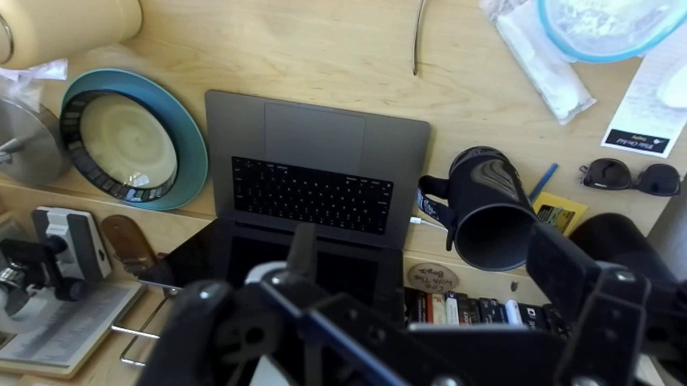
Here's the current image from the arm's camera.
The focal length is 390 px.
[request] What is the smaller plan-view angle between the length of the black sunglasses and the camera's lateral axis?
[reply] About 0°
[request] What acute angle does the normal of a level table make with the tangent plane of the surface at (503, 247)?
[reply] About 15°
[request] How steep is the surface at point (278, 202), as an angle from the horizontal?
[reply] About 1°
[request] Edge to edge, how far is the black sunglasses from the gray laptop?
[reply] About 22.9 centimetres
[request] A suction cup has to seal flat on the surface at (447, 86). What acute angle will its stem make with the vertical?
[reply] About 0°
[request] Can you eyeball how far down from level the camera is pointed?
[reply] About 59°
